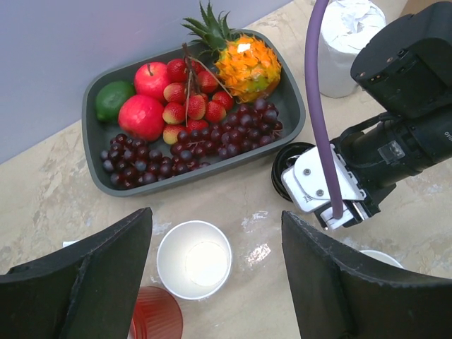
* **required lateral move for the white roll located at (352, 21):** right
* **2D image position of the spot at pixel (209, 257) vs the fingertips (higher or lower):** lower
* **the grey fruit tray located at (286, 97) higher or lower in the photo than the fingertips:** higher
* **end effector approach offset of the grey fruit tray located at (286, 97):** 33 centimetres
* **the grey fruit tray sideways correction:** 11 centimetres right
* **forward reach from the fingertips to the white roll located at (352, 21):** 37 centimetres
